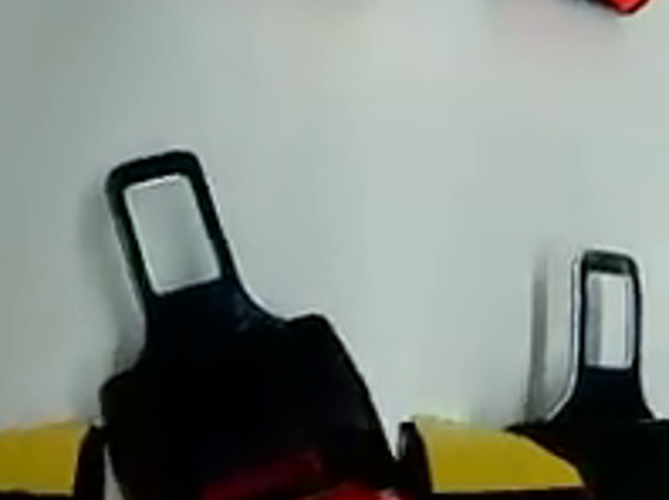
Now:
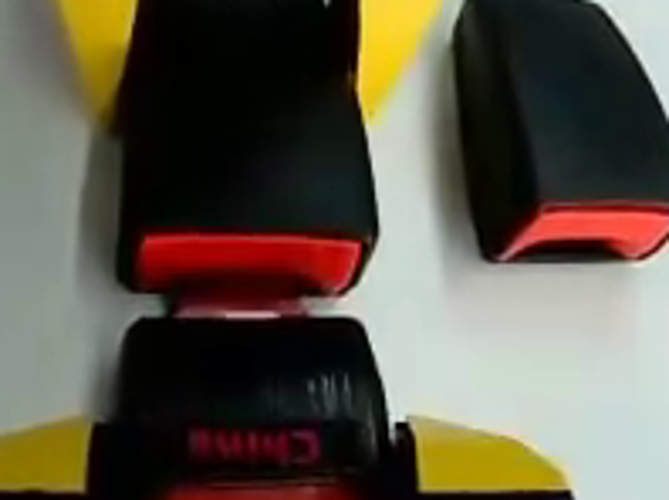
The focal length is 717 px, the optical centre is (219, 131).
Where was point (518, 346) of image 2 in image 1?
[524, 41]
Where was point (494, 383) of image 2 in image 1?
[502, 58]
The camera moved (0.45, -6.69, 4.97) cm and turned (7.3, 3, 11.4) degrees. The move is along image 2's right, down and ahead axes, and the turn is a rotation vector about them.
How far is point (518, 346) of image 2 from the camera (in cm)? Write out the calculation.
Same point in image 1: (524, 41)
Lens distortion: too large to triangulate
Estimated depth ≈ 15.1 cm
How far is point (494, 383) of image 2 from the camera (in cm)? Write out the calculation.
Same point in image 1: (502, 58)
Lens distortion: too large to triangulate
Estimated depth ≈ 14.5 cm
